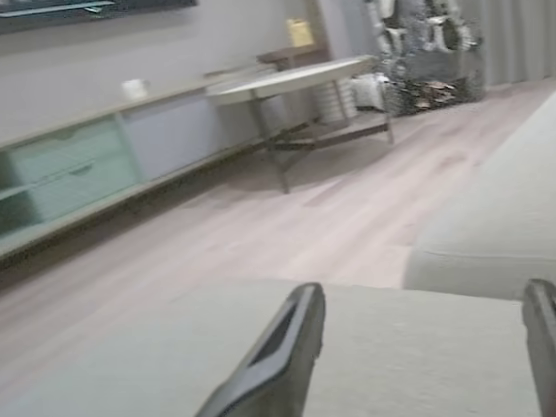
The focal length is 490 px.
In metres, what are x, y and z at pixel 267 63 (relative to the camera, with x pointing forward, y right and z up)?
(3.196, -0.045, 0.868)

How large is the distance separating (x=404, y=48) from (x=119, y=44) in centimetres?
185.8

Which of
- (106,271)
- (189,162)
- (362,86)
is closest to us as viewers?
(106,271)

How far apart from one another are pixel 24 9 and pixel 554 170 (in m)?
2.352

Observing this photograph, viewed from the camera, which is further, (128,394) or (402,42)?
(402,42)

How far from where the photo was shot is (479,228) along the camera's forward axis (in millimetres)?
579

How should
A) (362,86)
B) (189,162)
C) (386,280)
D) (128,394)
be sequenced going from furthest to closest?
(362,86), (189,162), (386,280), (128,394)

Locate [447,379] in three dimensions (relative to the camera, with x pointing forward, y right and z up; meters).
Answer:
(0.306, 0.110, -0.114)

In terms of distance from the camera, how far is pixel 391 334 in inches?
15.11

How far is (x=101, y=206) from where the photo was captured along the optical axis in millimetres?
2342

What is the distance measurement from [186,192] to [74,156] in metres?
0.652

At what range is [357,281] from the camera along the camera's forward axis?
1.295 m

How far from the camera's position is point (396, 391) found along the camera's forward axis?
1.024 feet

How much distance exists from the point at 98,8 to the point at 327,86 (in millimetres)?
1407

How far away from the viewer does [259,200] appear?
2.300 meters

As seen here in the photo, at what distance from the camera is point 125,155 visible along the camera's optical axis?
242.5 cm

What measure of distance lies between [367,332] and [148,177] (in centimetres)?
220.1

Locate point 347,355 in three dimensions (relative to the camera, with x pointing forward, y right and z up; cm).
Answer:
(37.4, 5.1, -11.3)

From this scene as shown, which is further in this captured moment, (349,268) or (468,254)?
(349,268)

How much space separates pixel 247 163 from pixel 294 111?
1.913ft

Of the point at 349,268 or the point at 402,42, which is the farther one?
the point at 402,42

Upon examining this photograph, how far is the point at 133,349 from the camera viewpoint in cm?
52.3

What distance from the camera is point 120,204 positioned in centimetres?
277.6
